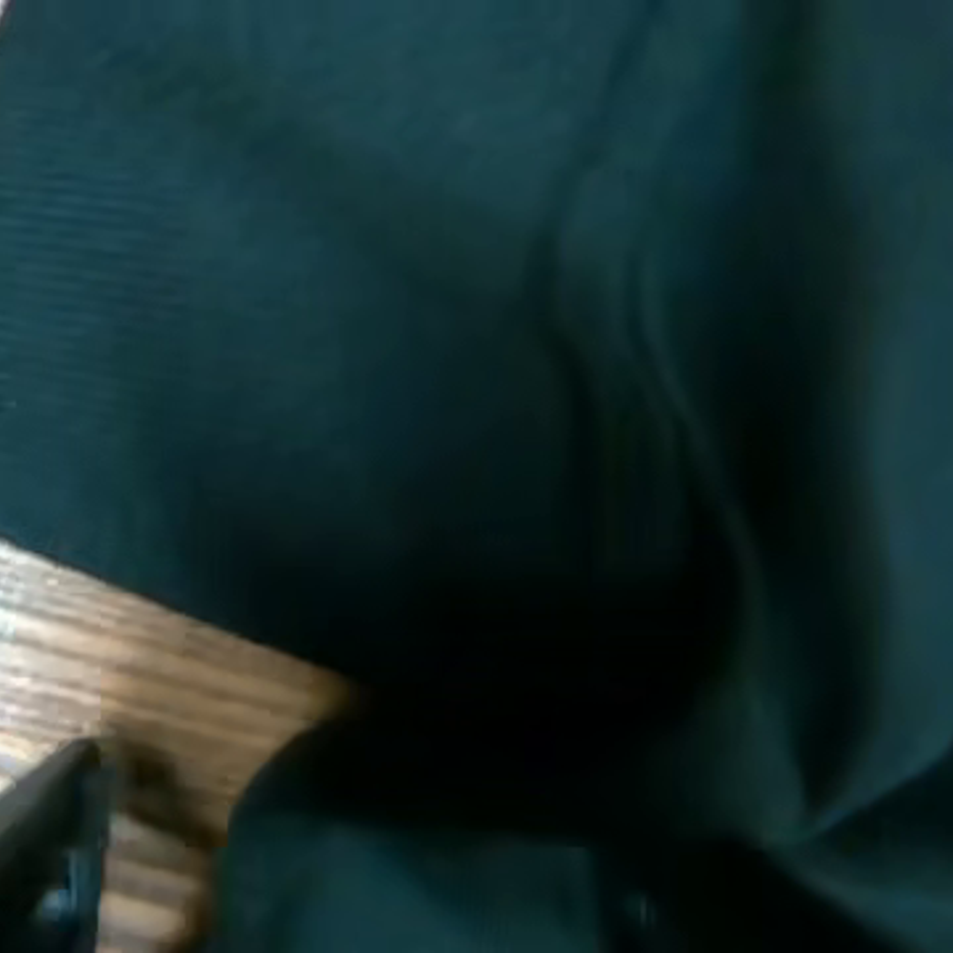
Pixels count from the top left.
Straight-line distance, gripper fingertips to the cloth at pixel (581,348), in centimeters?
The fingertips are 5 cm from the cloth at pixel (581,348).
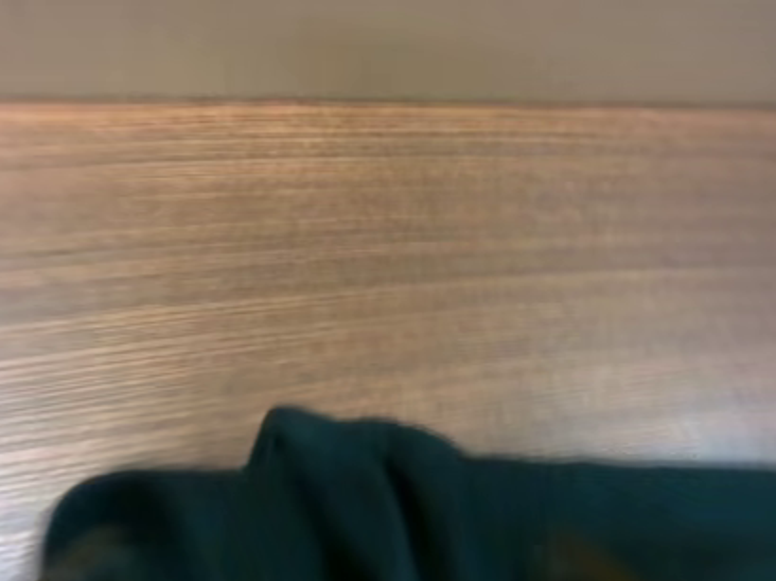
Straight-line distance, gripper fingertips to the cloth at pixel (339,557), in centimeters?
The fingertips are 12 cm from the cloth at pixel (339,557).
